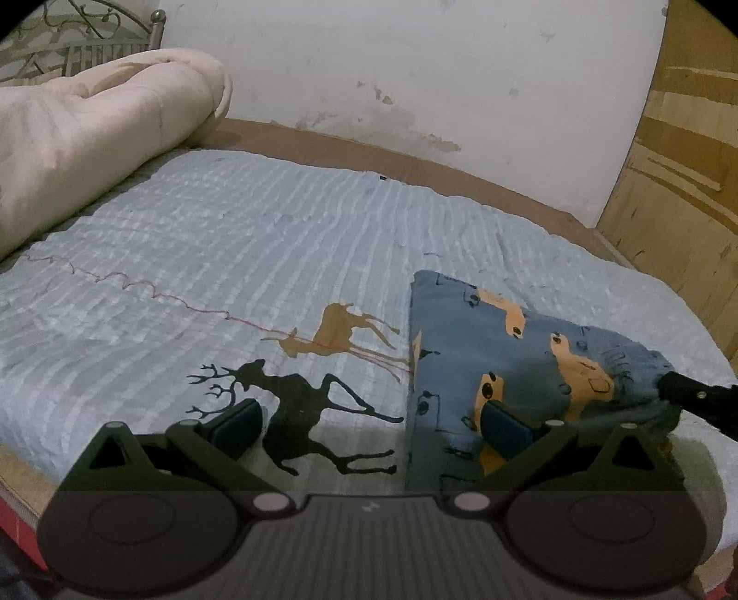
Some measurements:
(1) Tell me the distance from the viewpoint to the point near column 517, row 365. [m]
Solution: Close to 0.201 m.
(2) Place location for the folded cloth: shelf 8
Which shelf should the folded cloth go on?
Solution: The folded cloth should go on shelf 8.
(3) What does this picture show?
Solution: It shows a gripper's view of a bed with a deer-print cover, a folded blue patterned cloth and a rolled cream-coloured blanket.
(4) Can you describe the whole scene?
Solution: A bed with a pale striped cover printed with deer stands against a white wall with peeling patches. A folded blue cloth with orange animal-like shapes lies on it, and a thick cream-coloured roll of bedding sits at the left. Dark gripper fingers show along the bottom, and a brown wooden surface is at the right.
